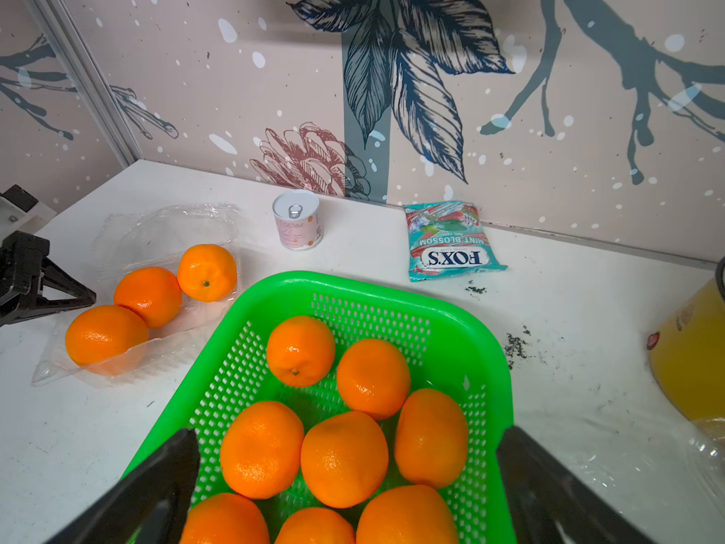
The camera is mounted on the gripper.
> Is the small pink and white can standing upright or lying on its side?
Standing upright
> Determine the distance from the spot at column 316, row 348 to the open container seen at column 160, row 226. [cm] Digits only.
42.1
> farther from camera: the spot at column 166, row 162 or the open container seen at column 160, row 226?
spot at column 166, row 162
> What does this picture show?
A green plastic basket of oranges sits on a white table between the gripper's dark fingers, with three more oranges in a clear plastic container, a small can, a teal Fox's packet and a yellow object nearby, in front of a wall with a plant pattern.
